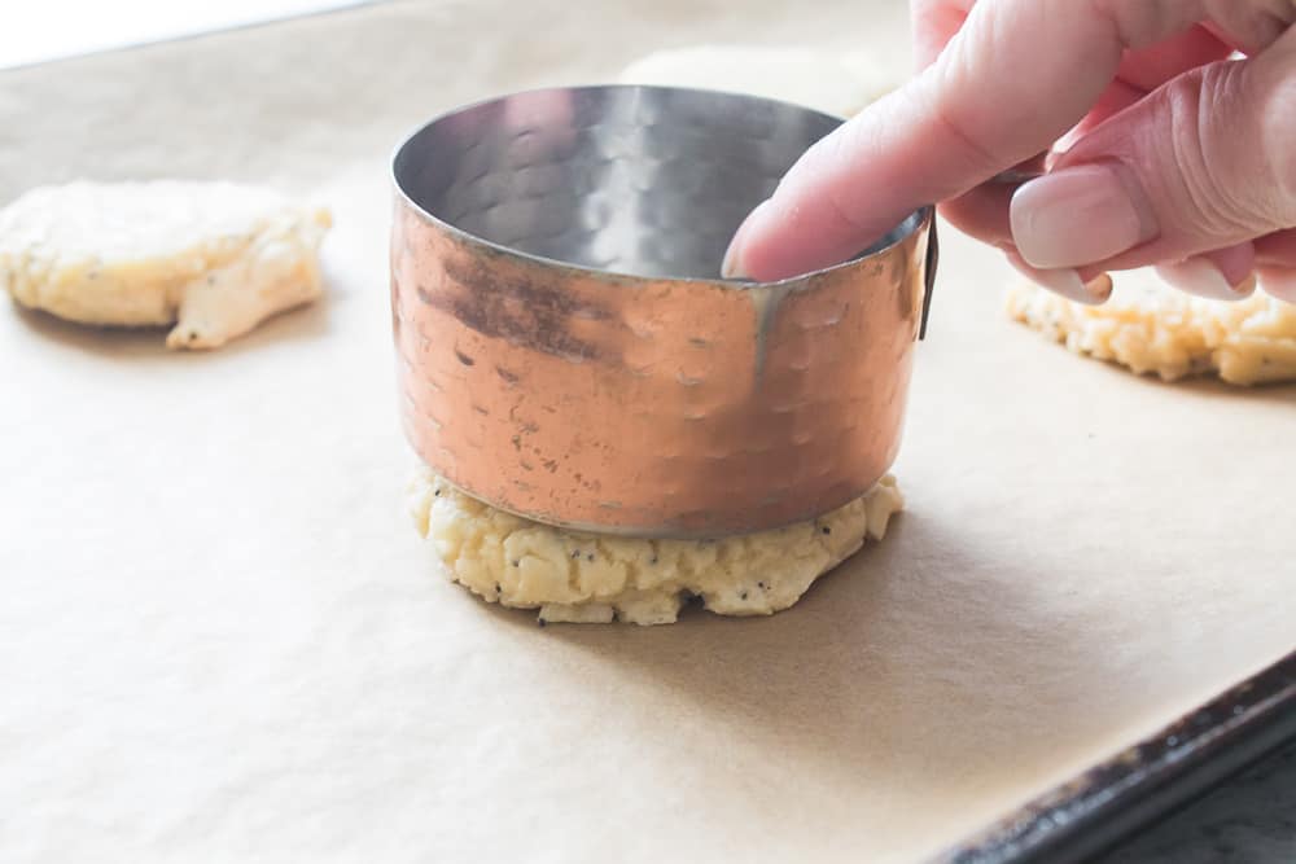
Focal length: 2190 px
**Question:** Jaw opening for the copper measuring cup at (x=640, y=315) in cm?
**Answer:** 7.0

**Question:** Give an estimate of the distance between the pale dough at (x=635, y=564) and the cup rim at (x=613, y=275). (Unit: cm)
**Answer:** 4.1

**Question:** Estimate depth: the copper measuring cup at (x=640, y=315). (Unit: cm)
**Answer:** 26.7

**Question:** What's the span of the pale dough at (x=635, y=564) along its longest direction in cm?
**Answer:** 5.8

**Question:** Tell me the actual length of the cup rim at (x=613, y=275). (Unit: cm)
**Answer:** 7.1

